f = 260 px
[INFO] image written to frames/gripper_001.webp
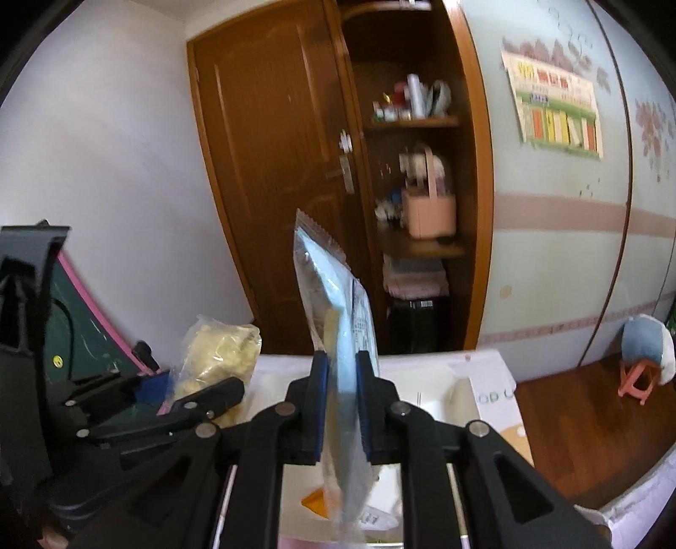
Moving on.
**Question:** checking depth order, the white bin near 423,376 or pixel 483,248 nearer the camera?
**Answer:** The white bin near 423,376

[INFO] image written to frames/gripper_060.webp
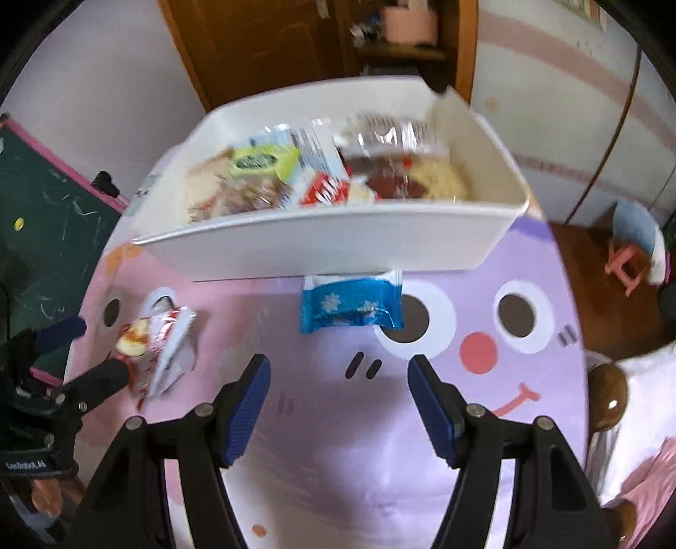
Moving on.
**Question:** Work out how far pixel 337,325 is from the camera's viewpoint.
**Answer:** 0.195 m

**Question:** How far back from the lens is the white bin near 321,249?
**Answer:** 0.179 m

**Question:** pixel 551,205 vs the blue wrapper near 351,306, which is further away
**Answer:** Pixel 551,205

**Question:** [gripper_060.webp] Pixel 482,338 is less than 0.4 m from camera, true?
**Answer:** Yes

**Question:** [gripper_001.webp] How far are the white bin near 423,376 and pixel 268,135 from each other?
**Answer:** 1.346 m

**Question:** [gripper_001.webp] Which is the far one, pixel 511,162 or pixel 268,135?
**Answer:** Pixel 268,135

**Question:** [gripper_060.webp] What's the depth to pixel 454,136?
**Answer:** 0.230 m

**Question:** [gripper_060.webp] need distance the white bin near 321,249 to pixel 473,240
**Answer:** 0.106 m

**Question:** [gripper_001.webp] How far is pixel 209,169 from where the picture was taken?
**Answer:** 1.265 m

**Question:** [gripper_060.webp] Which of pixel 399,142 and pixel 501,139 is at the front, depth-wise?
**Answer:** Pixel 399,142

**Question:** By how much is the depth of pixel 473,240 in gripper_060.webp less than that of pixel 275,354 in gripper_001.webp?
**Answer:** 1.384 m

